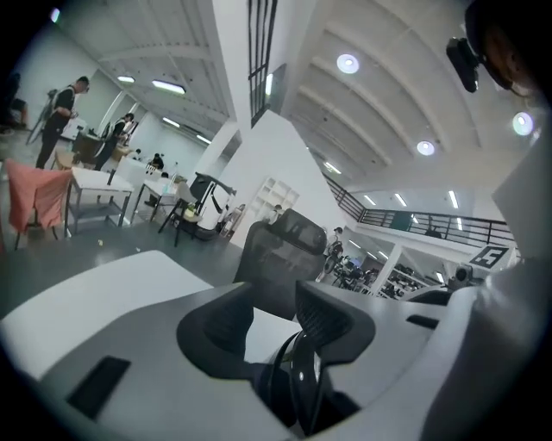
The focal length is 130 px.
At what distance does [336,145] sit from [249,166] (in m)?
4.691

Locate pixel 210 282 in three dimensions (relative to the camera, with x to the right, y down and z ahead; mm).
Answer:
(-764, 802, 1374)

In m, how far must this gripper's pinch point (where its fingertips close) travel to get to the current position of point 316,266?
0.746

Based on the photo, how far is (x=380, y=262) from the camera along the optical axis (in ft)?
13.881

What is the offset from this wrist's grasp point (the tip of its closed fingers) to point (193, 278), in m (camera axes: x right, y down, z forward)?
(-0.275, 0.158, 0.260)

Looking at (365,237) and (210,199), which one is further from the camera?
(365,237)

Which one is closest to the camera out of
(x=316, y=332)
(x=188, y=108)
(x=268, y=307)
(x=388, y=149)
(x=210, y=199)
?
(x=316, y=332)

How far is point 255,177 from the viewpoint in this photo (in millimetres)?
3309

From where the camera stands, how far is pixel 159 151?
4.262 meters

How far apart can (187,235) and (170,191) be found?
78.1 cm

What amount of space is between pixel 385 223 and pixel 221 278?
17.880 ft

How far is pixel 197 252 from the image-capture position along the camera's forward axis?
1.754 metres

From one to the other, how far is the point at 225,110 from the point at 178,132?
3794 mm

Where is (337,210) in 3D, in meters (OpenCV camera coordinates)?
(1.935, -0.147, 3.721)

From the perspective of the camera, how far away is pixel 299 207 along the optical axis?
3504 millimetres

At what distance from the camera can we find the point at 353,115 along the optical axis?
376.4 cm

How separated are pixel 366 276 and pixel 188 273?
5.128 metres

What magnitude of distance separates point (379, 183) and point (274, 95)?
18.715 ft

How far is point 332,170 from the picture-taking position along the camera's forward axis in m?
6.346

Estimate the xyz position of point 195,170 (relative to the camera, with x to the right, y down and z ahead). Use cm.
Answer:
(-154.8, -89.8, 227.9)

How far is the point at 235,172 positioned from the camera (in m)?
3.255

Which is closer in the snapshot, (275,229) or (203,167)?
(275,229)

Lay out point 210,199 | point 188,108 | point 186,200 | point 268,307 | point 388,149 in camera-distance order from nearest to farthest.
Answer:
point 268,307
point 186,200
point 210,199
point 188,108
point 388,149

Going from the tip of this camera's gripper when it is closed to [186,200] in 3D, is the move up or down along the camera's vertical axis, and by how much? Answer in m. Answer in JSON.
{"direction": "up", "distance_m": 0.262}

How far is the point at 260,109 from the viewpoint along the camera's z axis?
3.264 m

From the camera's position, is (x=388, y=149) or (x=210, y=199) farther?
(x=388, y=149)

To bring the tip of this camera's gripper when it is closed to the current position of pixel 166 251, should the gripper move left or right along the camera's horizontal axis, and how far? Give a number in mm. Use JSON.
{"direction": "left", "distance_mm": 1357}
